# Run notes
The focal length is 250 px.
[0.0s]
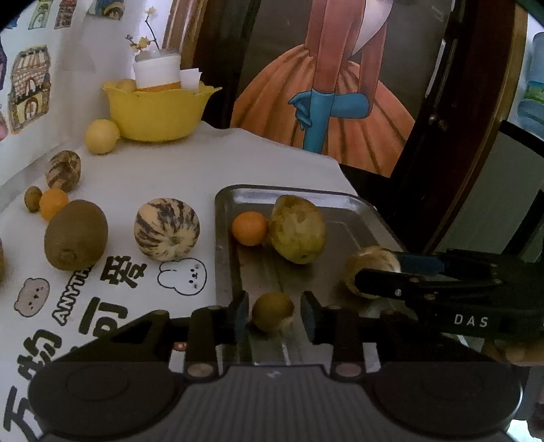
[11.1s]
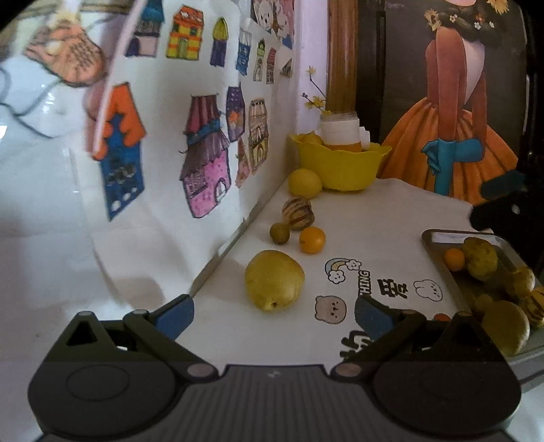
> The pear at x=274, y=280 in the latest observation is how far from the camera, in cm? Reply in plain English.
I'd estimate 21.1 centimetres.
